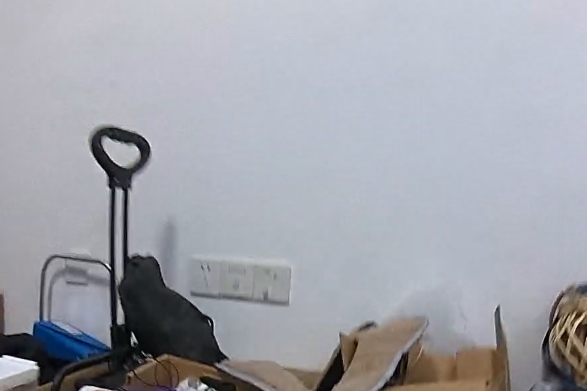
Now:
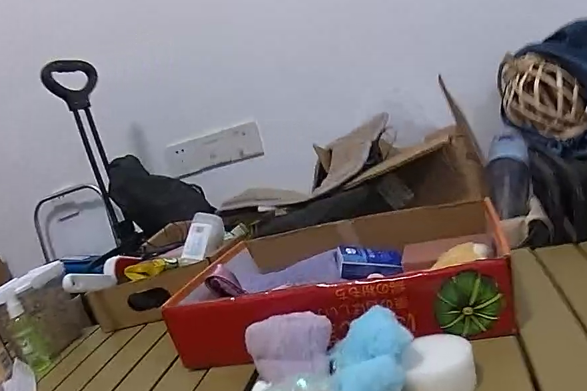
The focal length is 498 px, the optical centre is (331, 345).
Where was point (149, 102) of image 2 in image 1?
[192, 203]
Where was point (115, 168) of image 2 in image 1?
[132, 266]
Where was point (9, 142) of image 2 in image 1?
[45, 178]
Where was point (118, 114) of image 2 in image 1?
[158, 200]
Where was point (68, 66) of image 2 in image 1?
[123, 135]
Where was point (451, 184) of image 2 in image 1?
out of view
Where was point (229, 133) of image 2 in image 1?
[260, 269]
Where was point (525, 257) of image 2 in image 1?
out of view
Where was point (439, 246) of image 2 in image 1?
out of view
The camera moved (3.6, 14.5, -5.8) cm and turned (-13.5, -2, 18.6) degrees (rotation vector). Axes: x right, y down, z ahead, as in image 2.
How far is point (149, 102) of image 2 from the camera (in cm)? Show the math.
Same point in image 1: (192, 203)
Lens distortion: too large to triangulate
Depth: about 109.4 cm
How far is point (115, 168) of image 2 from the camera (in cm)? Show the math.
Same point in image 1: (132, 266)
Lens distortion: too large to triangulate
Depth: about 97.0 cm
